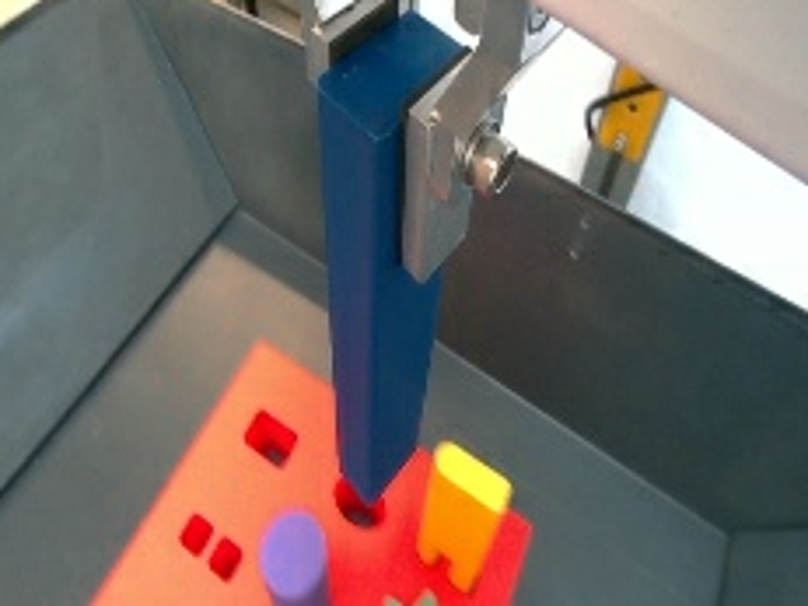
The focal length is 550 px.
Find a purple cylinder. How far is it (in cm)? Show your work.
Location: (295, 548)
Edges: (268, 588), (328, 584)
Size in pixels = sqrt((328 - 268)^2 + (588 - 584)^2) = 60 px
Real size ≈ 2.9 cm
Depth = focal length * real size / size in pixels = 550 * 2.9 / 60 = 26.6 cm
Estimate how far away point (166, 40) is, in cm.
52.7
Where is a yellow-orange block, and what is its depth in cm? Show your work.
Location: (466, 502)
Edges: (428, 504), (496, 533)
Size in pixels = sqrt((496 - 428)^2 + (533 - 504)^2) = 74 px
Real size ≈ 3.9 cm
Depth = focal length * real size / size in pixels = 550 * 3.9 / 74 = 29.0 cm
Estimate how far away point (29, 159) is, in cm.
45.4
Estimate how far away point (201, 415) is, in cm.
46.0
